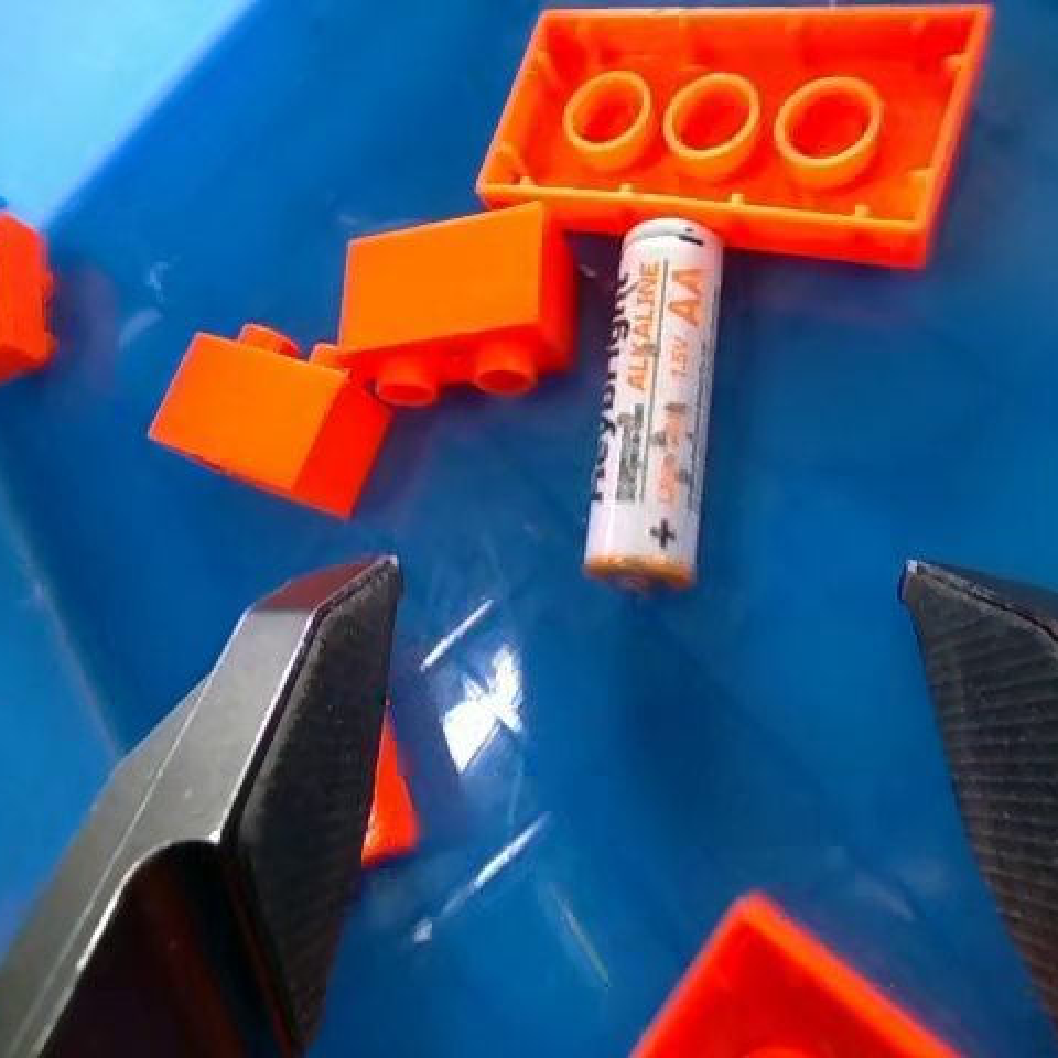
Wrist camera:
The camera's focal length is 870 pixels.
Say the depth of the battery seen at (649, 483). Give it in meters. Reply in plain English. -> In this image, the depth of the battery seen at (649, 483) is roughly 0.118 m.
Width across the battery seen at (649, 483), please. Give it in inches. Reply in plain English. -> For the battery seen at (649, 483), the width is 0.6 in.
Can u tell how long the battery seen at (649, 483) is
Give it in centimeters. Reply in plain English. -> The longest visible dimension of the battery seen at (649, 483) is 5.4 cm.
